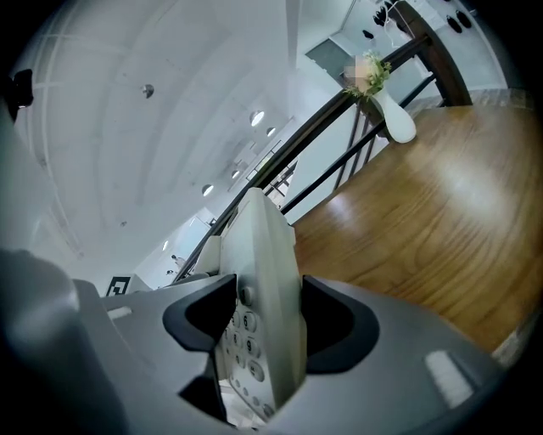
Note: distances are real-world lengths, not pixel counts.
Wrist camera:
Input: Based on this photo, what's the distance between point (270,328) and point (245,257)? Round it. Answer in a sentence.
Output: The real-world distance between point (270,328) and point (245,257) is approximately 5 centimeters.
Input: So how far away from us is point (270,328) in this picture? Round it. Answer in a sentence.
Output: From the look of it, point (270,328) is 6 centimeters from the camera.
Input: depth from camera for point (245,257)
Round it. Answer in a sentence.
Output: The camera depth at point (245,257) is 10 centimeters.
